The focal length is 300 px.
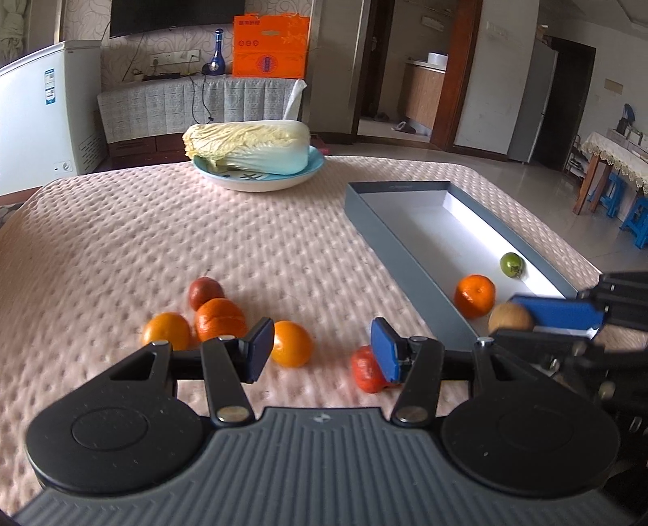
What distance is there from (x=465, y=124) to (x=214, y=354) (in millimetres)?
2920

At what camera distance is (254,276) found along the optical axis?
276mm

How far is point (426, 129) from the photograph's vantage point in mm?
2872

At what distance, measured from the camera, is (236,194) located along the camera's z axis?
0.40 meters

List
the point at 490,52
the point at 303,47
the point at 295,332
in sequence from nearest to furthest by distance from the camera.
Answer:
the point at 295,332, the point at 303,47, the point at 490,52

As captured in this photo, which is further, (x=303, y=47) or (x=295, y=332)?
(x=303, y=47)

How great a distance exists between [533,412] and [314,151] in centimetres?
48.1

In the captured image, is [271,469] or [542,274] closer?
[271,469]

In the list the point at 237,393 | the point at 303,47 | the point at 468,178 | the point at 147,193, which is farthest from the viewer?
the point at 303,47

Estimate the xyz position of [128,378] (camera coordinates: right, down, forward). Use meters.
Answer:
(-0.056, 0.036, 0.068)

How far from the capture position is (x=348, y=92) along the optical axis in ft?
6.46

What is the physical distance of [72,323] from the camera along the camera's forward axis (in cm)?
19.1

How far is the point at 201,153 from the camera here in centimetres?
41.4

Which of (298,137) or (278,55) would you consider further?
(278,55)

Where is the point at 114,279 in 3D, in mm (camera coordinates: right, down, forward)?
(-203, 25, 243)

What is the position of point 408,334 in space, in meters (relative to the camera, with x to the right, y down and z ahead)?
(0.070, 0.067, 0.239)

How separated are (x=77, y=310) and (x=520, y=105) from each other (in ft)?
11.39

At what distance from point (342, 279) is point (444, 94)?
274.7 cm

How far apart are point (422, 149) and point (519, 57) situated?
1467mm

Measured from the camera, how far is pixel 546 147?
9.817 feet

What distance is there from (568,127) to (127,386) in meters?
4.64

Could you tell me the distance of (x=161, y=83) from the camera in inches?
51.40

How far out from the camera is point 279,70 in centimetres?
144.1
